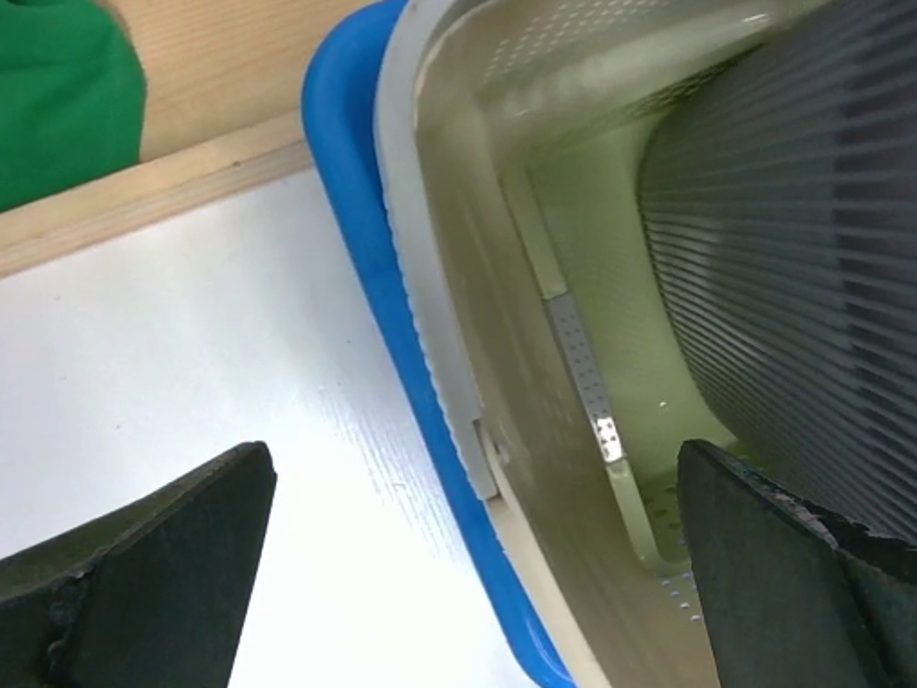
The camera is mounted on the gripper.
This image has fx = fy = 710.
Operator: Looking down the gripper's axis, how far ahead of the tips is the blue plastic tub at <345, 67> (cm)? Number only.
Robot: 18.8
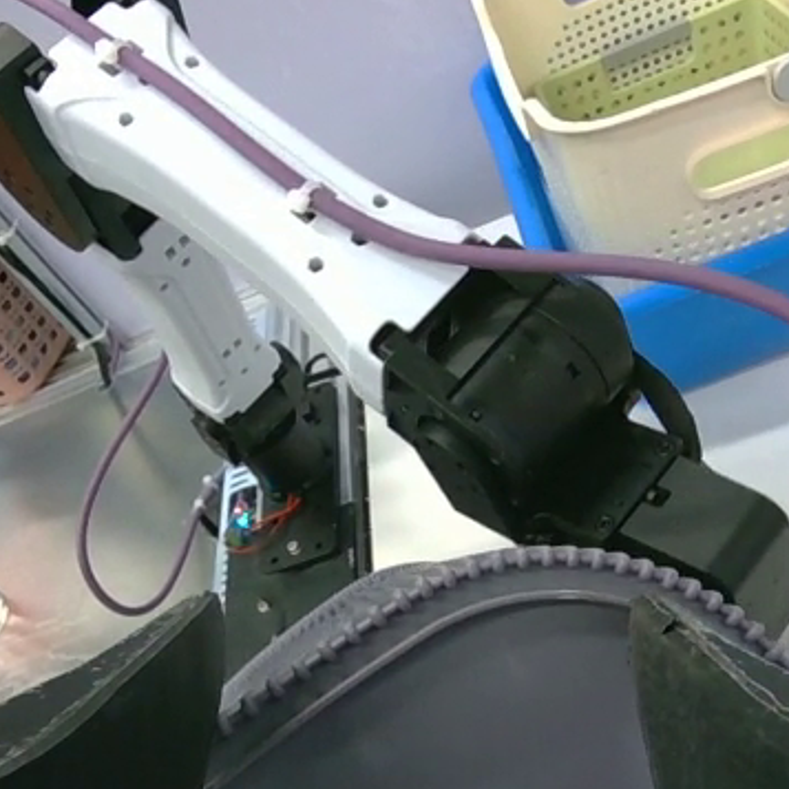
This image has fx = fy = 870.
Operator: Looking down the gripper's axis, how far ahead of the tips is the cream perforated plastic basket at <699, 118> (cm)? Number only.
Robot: 37.4
